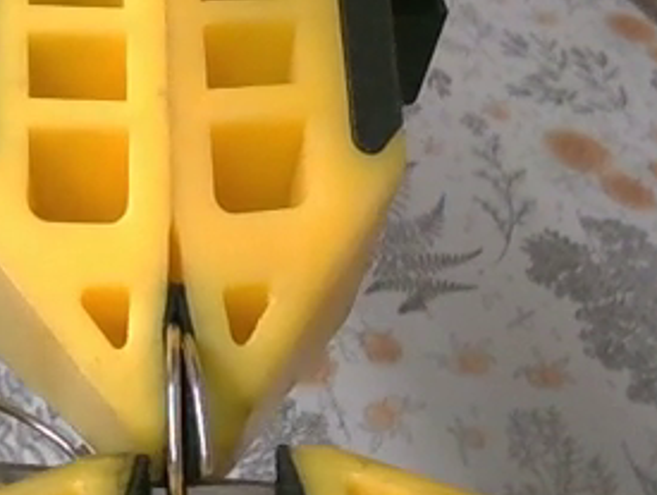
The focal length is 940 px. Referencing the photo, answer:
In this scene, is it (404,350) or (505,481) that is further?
(404,350)

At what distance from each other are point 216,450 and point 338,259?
2.3cm

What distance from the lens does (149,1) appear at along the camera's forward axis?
0.100 m

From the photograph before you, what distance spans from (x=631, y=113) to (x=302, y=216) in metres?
0.587

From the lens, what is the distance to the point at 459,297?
0.491 metres

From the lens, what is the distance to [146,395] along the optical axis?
0.091 meters

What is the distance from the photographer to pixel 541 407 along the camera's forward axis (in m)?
0.453

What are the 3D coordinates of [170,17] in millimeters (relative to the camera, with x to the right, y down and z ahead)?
(-17, -25, 100)

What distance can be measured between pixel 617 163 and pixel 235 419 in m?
0.543

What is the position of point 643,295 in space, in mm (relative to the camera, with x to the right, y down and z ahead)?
(164, 24, 522)

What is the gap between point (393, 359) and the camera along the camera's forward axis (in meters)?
0.454

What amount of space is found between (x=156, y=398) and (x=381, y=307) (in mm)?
386

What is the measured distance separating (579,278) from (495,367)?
0.087 meters

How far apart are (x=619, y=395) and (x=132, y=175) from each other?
41.2 cm

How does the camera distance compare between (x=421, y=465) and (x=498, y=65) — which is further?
(x=498, y=65)

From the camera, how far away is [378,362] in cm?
45.1

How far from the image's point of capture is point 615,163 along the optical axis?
0.599 metres

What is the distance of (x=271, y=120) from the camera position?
10.0cm

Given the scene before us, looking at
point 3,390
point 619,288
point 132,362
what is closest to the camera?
point 132,362

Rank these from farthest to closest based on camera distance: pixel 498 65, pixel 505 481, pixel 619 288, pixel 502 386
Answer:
pixel 498 65, pixel 619 288, pixel 502 386, pixel 505 481

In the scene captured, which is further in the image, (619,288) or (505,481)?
(619,288)

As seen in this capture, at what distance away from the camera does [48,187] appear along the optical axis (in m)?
0.099

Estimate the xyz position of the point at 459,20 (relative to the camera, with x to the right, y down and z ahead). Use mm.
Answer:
(96, -167, 690)
